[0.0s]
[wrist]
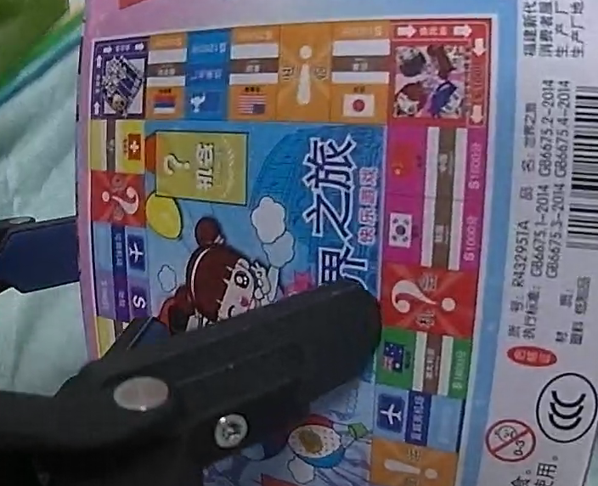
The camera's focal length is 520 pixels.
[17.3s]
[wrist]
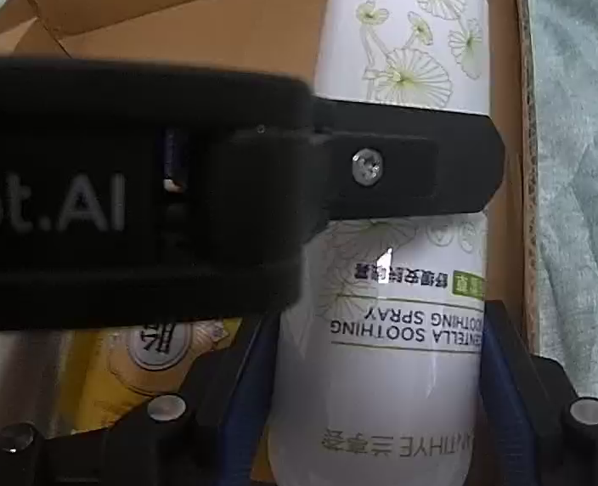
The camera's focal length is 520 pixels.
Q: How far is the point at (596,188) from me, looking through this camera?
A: 18.5 cm
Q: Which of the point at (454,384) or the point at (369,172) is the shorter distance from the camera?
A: The point at (369,172)
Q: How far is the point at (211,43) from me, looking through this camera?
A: 35.5 cm
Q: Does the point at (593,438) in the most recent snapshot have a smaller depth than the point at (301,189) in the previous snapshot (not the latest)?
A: Yes
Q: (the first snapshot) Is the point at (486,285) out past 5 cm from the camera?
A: Yes
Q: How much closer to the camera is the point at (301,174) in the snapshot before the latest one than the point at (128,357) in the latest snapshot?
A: 3.8 cm
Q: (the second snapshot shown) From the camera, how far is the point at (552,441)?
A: 7.1 cm
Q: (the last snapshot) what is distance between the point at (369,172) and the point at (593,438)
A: 5.5 cm
